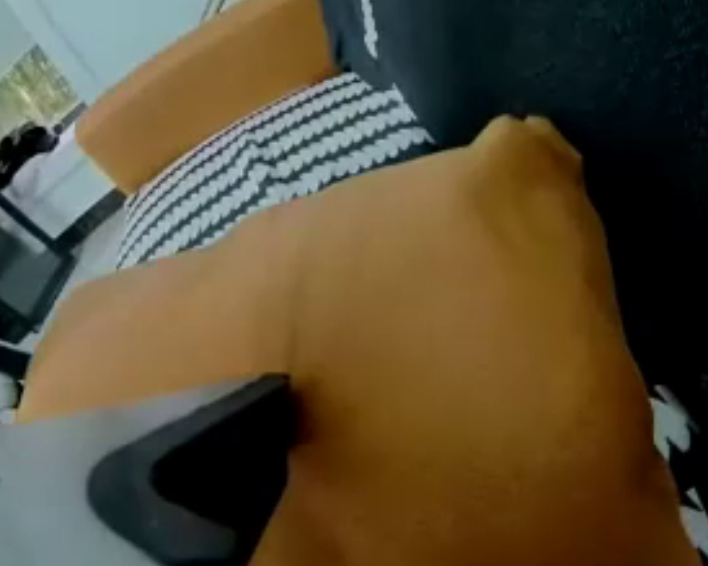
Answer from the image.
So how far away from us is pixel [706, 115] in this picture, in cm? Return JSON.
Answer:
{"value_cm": 8.8}
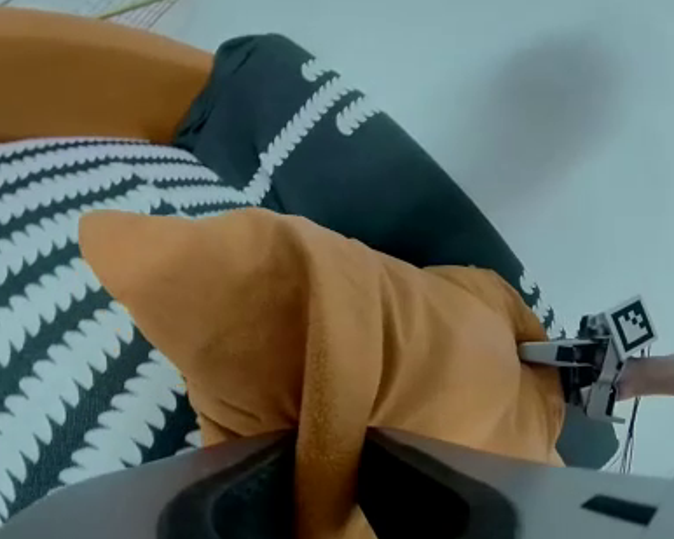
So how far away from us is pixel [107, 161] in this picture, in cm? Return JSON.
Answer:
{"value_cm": 30.2}
